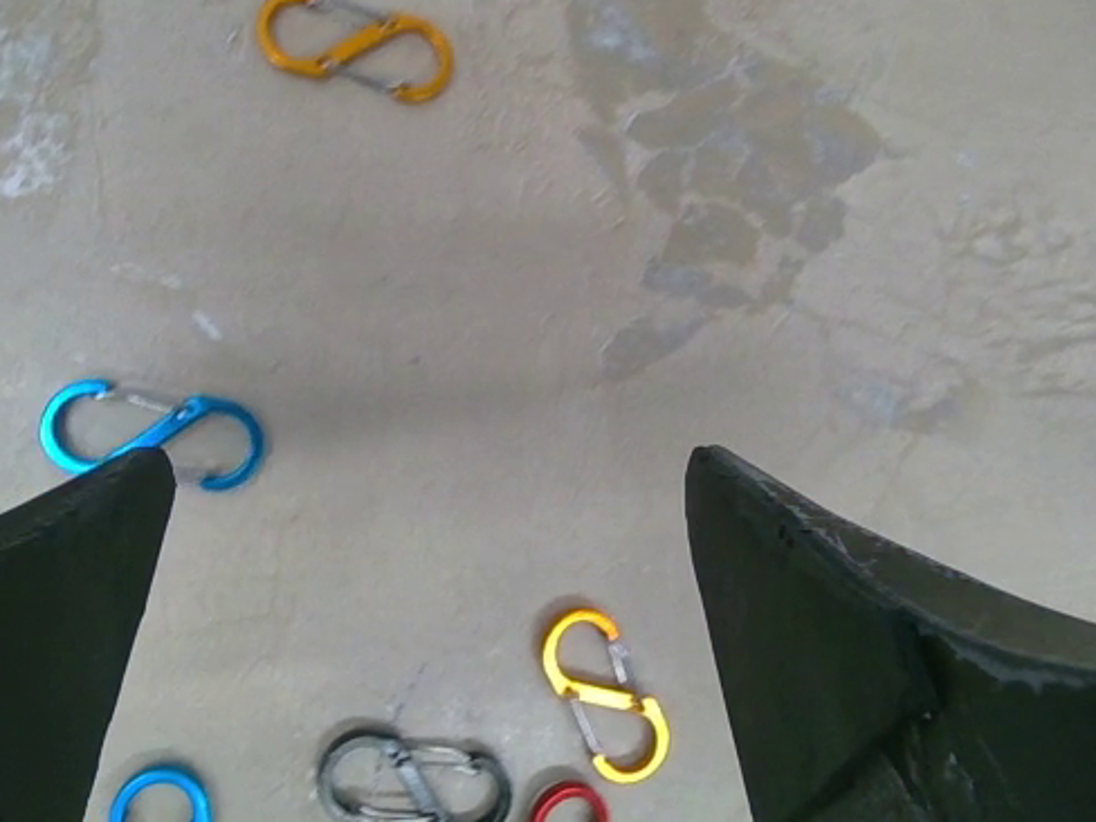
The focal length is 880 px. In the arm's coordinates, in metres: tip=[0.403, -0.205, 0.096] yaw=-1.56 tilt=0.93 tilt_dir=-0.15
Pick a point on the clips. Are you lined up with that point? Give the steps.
Clips: pixel (623, 697)
Where the gripper would land if lowered vertically: (371, 441)
Offset right in the image ≈ 0.069 m
Offset up in the image ≈ -0.070 m
Image right, in the arm's axes = (cos(yaw), sin(yaw)) = (cos(-1.56), sin(-1.56)) = (0.011, -1.000)
Image up, in the arm's axes = (-sin(yaw), cos(yaw)) = (1.000, 0.011)
Move = offset right × image right + offset up × image up = 0.069 × (0.011, -1.000) + (-0.070) × (1.000, 0.011) = (-0.069, -0.070) m
New position = tip + move = (0.403, -0.205) + (-0.069, -0.070) = (0.334, -0.275) m
Distance to move = √((-0.069)² + (-0.070)²) = 0.098 m
Lined up (within 0.02 m)? 0.098 ≥ 0.02, so no
